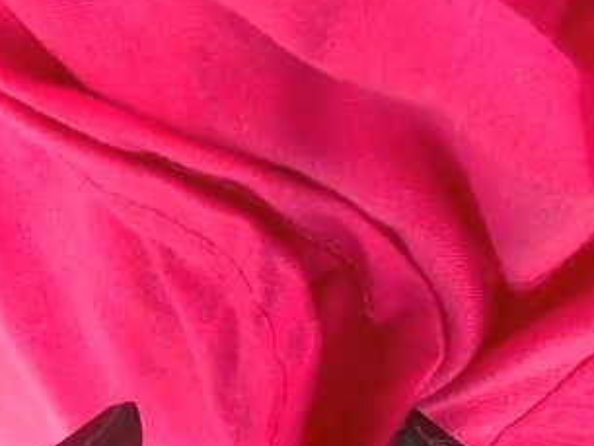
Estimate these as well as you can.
Next, the distance between the point at (2, 180) and the point at (425, 219).
a: 180 millimetres
b: 124 millimetres
c: 86 millimetres
Answer:
c
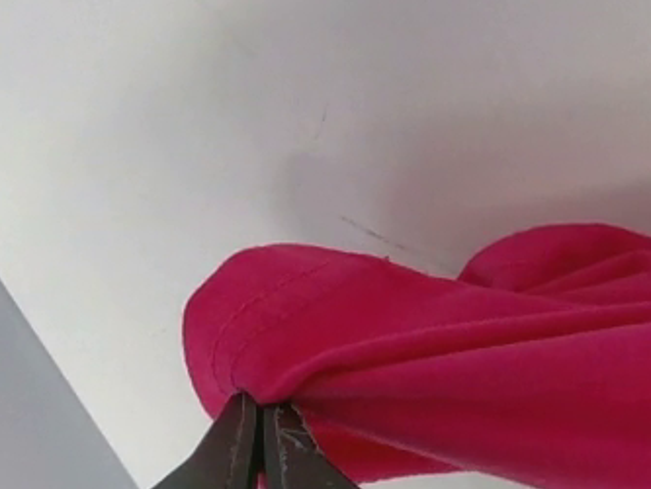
Next, the distance between the point at (59, 87) and the point at (356, 270).
a: 141 millimetres
b: 82 millimetres
Answer:
a
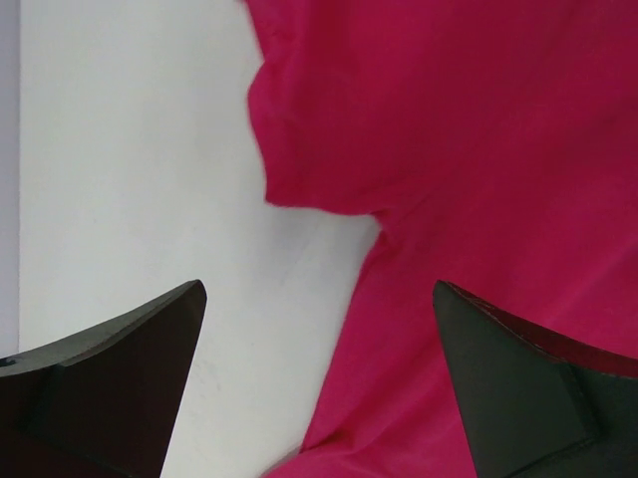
Next, the distance between the point at (98, 135) and the point at (446, 350).
a: 278 millimetres
b: 150 millimetres
Answer:
a
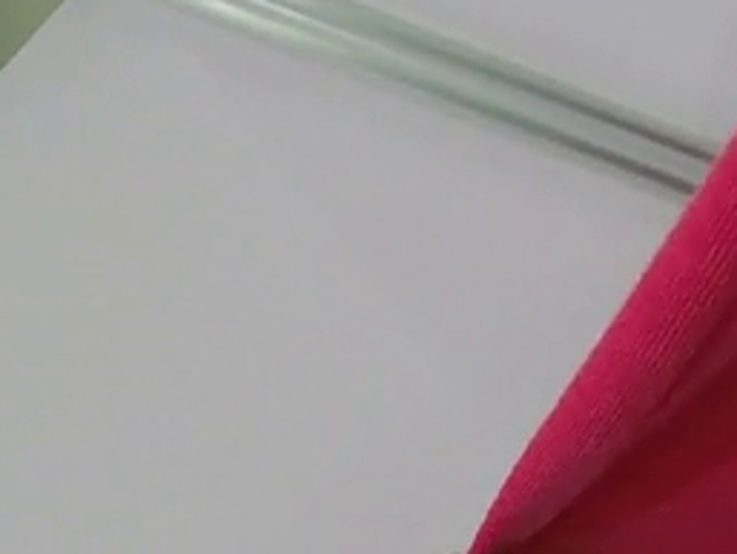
Next, the distance between the point at (379, 233) and the point at (270, 391).
a: 116 millimetres
b: 251 millimetres
Answer:
a
